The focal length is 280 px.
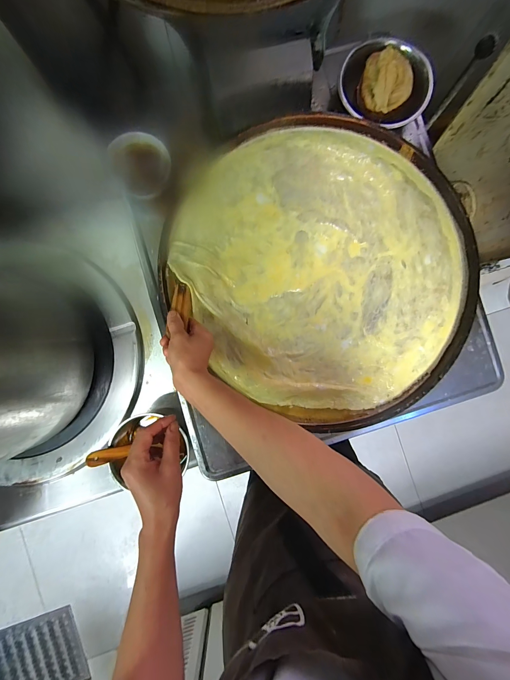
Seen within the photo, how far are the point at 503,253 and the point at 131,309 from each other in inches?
34.65

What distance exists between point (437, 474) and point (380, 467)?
25.4 centimetres

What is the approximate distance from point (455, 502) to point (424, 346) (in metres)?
1.287

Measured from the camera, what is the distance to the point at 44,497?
2.494 feet

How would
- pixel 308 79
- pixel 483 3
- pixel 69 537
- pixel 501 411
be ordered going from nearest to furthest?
pixel 308 79 → pixel 483 3 → pixel 69 537 → pixel 501 411

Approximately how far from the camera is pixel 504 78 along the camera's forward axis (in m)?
0.548

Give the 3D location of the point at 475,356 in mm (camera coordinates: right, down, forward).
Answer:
(424, 31, 538)

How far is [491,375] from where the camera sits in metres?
0.541

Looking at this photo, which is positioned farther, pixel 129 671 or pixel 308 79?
pixel 308 79

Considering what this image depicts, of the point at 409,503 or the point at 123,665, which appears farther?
the point at 409,503

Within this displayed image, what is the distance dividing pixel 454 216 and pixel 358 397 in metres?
0.365

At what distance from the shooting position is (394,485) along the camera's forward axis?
129.2 cm

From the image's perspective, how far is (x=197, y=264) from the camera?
46.3 centimetres

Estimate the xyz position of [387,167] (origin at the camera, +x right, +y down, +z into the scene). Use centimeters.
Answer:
(24.1, -31.3, 51.0)

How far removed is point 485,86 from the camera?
582 millimetres

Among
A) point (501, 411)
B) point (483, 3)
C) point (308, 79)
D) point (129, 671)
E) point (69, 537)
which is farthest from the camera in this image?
point (501, 411)

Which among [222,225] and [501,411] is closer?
[222,225]

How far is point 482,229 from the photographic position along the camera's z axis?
681 mm

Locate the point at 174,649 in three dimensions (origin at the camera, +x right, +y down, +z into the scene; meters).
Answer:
(-0.083, 0.319, 0.289)

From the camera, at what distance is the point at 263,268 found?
0.486 meters

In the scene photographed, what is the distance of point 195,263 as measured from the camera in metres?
0.463

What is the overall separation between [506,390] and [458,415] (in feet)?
0.867

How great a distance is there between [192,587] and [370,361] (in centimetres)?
112.7
